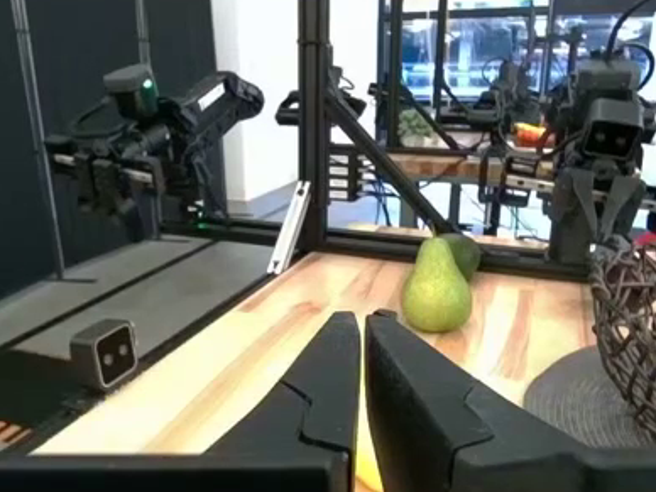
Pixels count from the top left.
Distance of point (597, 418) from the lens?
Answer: The camera is separated from point (597, 418) by 414 mm.
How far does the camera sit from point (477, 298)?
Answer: From where the picture was taken, point (477, 298) is about 656 mm away.
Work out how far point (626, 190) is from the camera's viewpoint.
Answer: Point (626, 190) has a depth from the camera of 525 mm.
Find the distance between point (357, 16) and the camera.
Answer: The camera sees point (357, 16) at a depth of 3767 mm.
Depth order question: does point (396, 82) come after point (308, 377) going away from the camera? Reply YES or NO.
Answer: YES
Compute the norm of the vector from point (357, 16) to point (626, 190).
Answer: The distance from point (357, 16) to point (626, 190) is 3585 mm.
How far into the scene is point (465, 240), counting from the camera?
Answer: From the lens, point (465, 240) is about 701 mm away.
